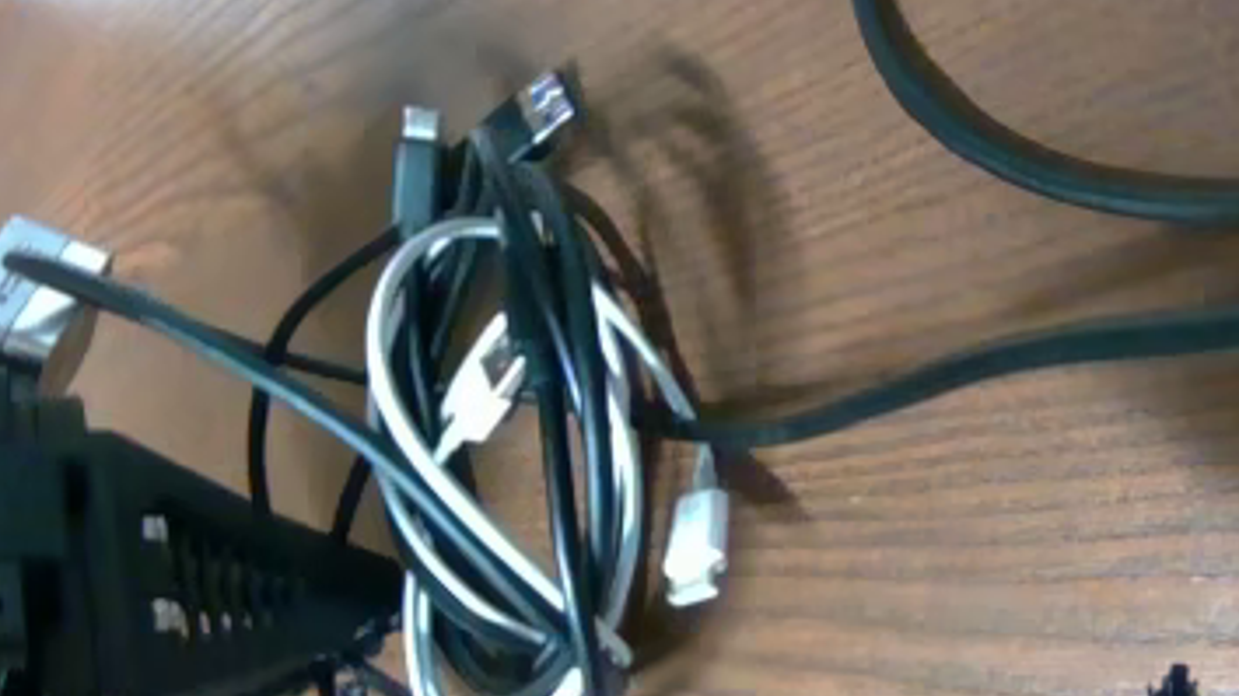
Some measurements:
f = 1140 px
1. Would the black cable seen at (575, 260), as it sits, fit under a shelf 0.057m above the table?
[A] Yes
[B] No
[A]
